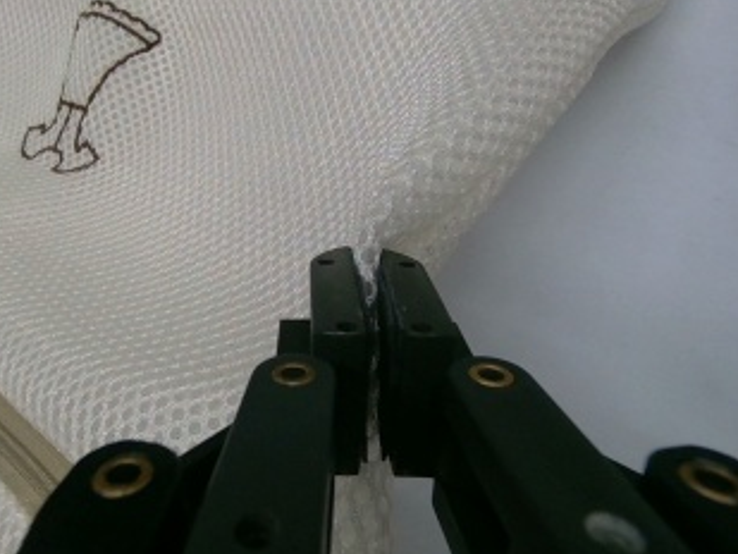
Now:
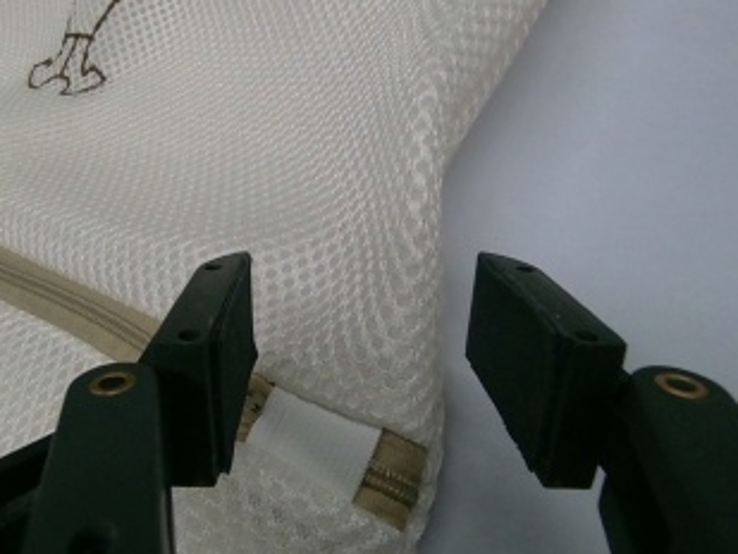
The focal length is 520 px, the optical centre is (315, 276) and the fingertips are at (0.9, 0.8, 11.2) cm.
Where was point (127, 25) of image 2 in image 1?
[122, 98]
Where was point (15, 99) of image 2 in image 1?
[4, 168]
